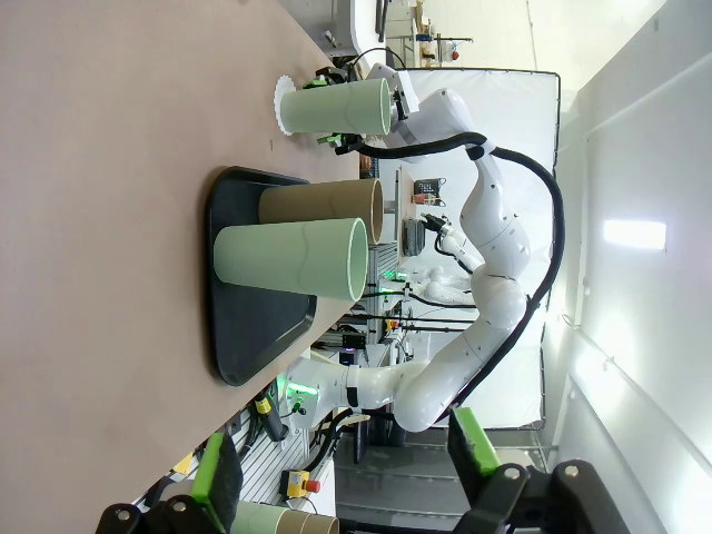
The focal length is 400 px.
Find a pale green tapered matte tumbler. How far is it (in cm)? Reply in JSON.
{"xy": [317, 258], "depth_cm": 37.0}
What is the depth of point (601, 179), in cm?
312.1
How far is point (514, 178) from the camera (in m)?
3.11
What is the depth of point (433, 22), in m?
3.85
